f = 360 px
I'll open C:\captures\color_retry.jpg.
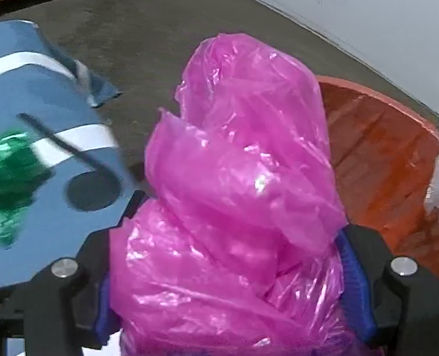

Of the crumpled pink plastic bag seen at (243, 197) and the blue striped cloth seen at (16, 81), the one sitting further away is the blue striped cloth.
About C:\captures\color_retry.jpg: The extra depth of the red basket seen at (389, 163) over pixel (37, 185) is 16 cm.
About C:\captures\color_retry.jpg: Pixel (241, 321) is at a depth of 7 cm.
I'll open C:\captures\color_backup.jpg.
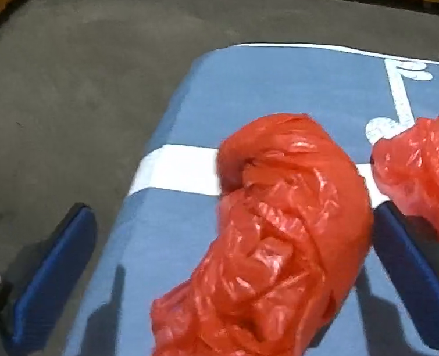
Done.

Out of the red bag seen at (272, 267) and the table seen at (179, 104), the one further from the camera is the table.
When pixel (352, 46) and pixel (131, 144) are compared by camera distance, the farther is pixel (352, 46).
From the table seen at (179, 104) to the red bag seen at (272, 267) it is 15 cm.
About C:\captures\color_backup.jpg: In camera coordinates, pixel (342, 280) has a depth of 10 cm.
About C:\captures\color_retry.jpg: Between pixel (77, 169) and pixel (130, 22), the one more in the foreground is pixel (77, 169).
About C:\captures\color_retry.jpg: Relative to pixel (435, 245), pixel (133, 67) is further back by 85 cm.
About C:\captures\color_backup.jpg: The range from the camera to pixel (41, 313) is 8 cm.
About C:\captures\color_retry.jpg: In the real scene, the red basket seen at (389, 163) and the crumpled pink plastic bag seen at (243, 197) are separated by 35 cm, point to point.
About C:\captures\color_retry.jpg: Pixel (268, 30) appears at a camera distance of 146 cm.
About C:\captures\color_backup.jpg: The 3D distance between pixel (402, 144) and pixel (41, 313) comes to 16 cm.
